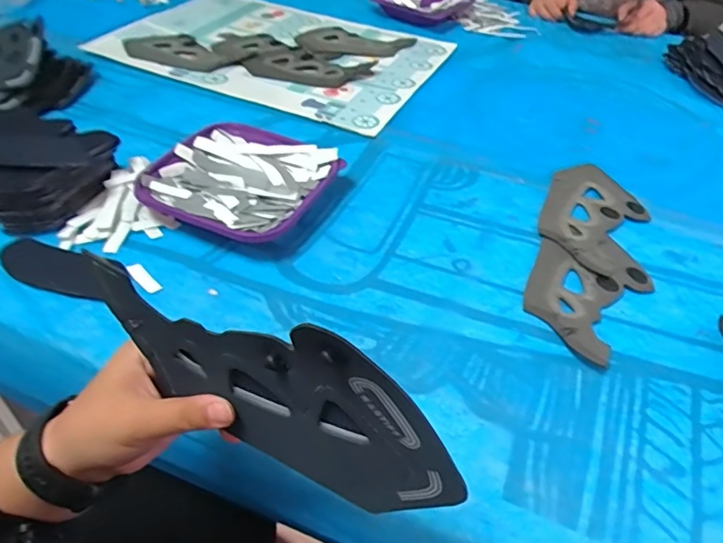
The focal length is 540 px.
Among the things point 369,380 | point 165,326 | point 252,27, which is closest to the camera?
point 369,380

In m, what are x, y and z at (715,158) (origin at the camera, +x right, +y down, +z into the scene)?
(0.526, -0.167, 0.805)

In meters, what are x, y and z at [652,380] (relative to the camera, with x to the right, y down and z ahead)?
(0.263, 0.099, 0.490)

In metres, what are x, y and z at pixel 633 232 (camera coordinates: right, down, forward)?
(0.322, -0.047, 0.644)

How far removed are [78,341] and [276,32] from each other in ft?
2.492

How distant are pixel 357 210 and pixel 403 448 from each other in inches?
16.58

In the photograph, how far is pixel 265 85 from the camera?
863mm

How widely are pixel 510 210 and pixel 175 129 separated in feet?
1.482

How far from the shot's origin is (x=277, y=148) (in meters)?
0.669

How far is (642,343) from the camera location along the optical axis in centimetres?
52.3

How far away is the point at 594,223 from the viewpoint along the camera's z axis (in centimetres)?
64.7

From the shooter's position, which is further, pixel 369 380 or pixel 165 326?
pixel 165 326

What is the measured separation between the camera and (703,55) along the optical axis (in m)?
0.973

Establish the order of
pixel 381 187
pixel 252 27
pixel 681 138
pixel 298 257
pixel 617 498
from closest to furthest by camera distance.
pixel 617 498, pixel 298 257, pixel 381 187, pixel 681 138, pixel 252 27

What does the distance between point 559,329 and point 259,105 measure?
0.526 metres

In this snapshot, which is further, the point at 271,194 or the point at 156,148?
the point at 156,148

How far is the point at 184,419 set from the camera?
0.295m

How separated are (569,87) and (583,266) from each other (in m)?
0.497

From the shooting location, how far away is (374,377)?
0.234 metres

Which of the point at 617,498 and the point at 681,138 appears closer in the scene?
the point at 617,498

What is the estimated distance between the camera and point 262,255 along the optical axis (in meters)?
0.576

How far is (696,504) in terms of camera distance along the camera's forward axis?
40.5 centimetres

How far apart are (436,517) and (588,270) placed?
0.326 meters
